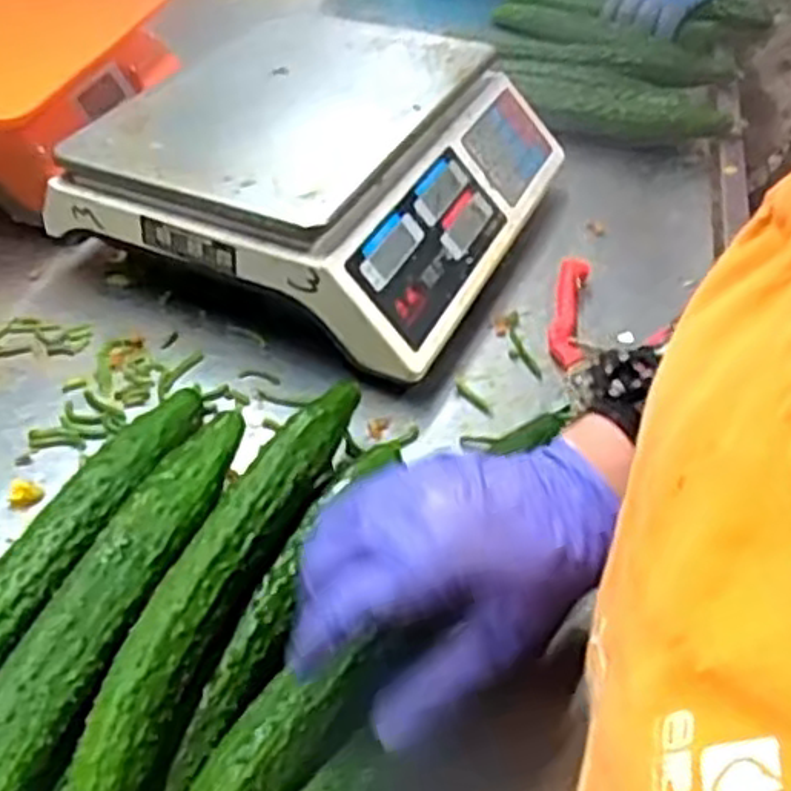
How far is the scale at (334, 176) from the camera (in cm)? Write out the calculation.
Edges: (56, 149), (463, 323)
Physical size ≈ 35.5 cm
Size in the image = √((463 − 56)² + (323 − 149)²) = 443 px
Focal length ≈ 920 px
Distance from the camera = focal length × physical size / size in the image = 920 × 35.5 / 443 = 73.7 cm
